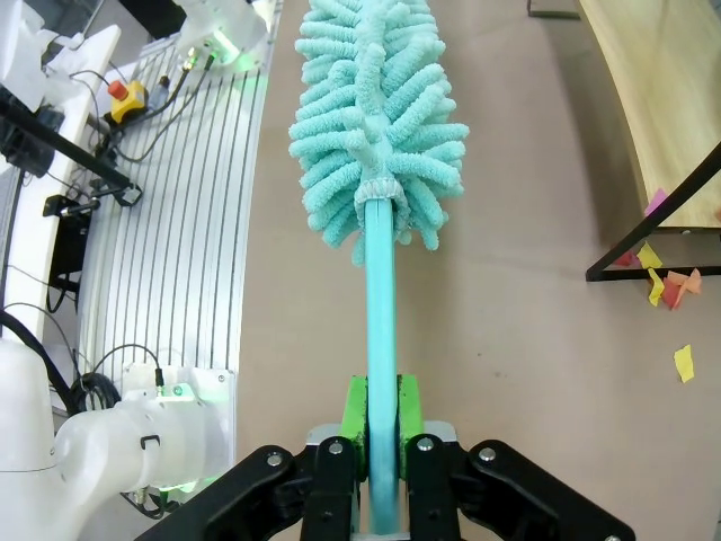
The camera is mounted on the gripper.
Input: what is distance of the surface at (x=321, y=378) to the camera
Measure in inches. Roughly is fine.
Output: 17
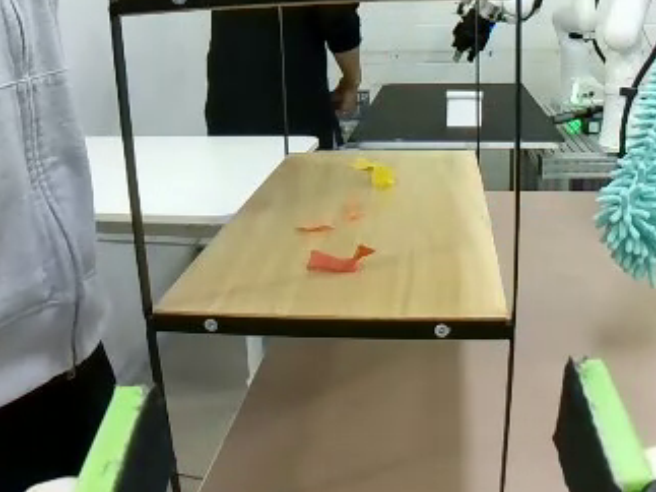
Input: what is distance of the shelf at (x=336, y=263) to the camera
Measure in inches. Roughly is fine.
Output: 18
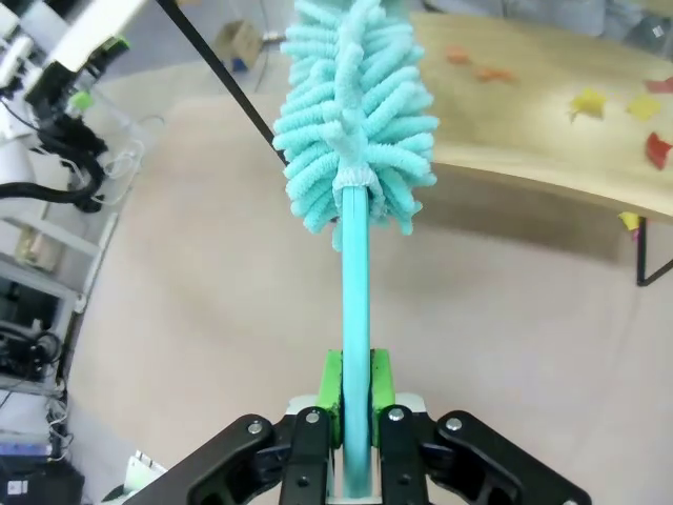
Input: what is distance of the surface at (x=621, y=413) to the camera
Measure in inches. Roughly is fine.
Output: 12
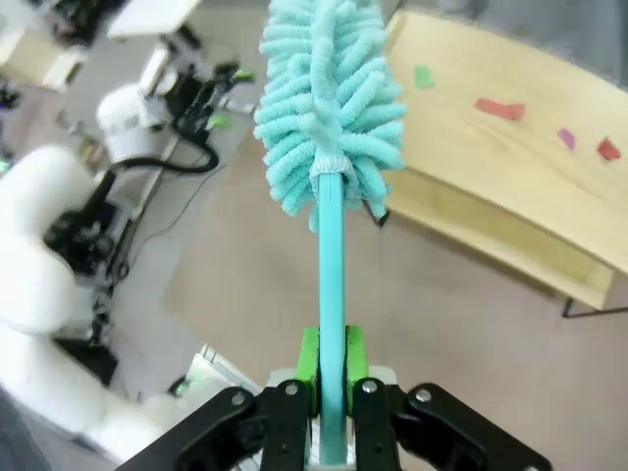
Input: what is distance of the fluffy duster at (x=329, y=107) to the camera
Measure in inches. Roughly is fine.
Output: 5
